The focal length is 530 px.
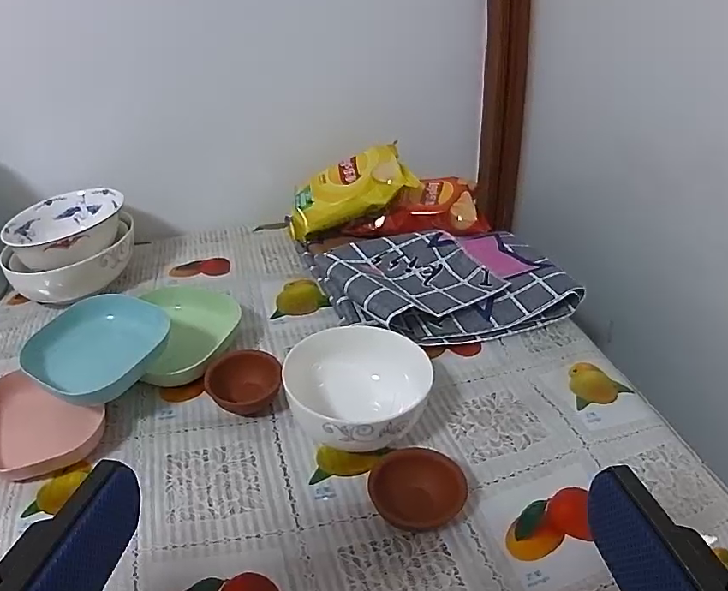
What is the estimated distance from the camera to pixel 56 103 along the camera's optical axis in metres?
0.627

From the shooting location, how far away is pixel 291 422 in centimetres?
45.0

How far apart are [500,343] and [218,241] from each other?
0.435 metres

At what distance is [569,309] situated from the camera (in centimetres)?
56.1

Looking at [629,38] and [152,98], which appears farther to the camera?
[152,98]

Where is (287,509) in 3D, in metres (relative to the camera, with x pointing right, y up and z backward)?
(-0.057, -0.159, -0.368)

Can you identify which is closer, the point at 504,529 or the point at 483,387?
the point at 504,529

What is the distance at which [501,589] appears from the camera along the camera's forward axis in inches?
12.13

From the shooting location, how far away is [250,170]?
776mm

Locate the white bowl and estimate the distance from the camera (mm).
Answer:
(355, 387), 469 mm

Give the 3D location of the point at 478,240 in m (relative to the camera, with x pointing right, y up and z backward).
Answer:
(0.144, 0.070, -0.655)

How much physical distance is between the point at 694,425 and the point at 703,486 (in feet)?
0.646

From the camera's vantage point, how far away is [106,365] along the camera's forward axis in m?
0.457

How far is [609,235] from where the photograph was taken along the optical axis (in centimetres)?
66.1

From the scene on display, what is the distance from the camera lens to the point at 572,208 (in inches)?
28.72

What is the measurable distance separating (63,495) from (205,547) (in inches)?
5.47

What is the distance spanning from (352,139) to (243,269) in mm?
281

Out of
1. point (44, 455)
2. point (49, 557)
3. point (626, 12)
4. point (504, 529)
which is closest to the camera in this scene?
point (49, 557)
